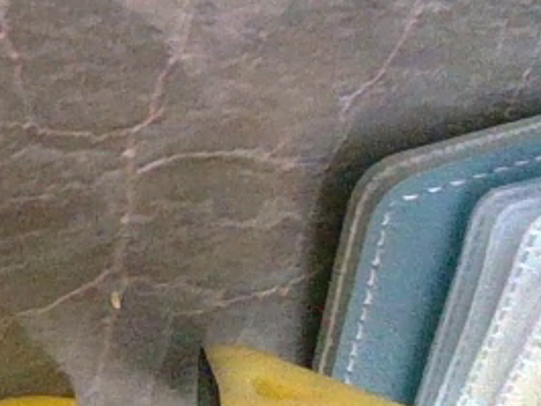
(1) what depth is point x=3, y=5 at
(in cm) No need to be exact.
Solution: 6
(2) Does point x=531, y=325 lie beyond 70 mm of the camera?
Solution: yes
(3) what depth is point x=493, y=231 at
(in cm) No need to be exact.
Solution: 9
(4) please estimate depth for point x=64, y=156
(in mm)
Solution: 72
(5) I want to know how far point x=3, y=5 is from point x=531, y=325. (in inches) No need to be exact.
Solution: 3
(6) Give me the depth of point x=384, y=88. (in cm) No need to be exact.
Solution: 9
